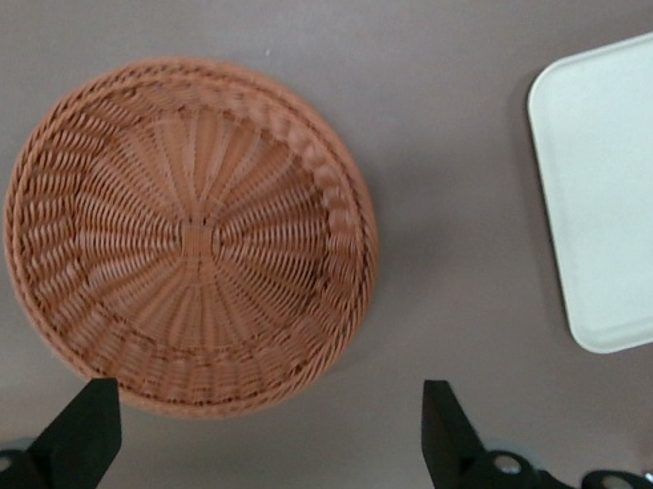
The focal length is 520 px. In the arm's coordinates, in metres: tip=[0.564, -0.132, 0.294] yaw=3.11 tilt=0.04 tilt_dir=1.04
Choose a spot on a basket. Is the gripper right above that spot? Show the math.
Basket: at (193, 235)
Where the gripper would land: (304, 217)
Offset right in the image ~ -0.095 m
Offset up in the image ~ -0.015 m
Image right, in the arm's axes = (cos(yaw), sin(yaw)) = (cos(3.11), sin(3.11)) = (-1.000, 0.032)
Image up, in the arm's axes = (-sin(yaw), cos(yaw)) = (-0.032, -1.000)
Move = offset right * image right + offset up * image up = -0.095 * (-1.000, 0.032) + (-0.015) * (-0.032, -1.000) = (0.095, 0.012) m
New position = tip + move = (0.564, -0.132) + (0.095, 0.012) = (0.659, -0.120) m
Distance to move = sqrt(0.095**2 + 0.012**2) = 0.096 m
Lined up (within 0.02 m)? 0.096 >= 0.02, so no
